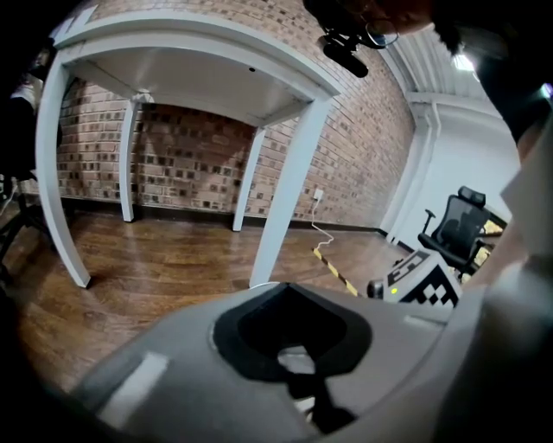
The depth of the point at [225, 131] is 23.6 in.
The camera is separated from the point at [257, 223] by 37.0 in.
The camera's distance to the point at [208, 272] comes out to 19.0 in.
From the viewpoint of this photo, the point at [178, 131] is 19.4 in away.
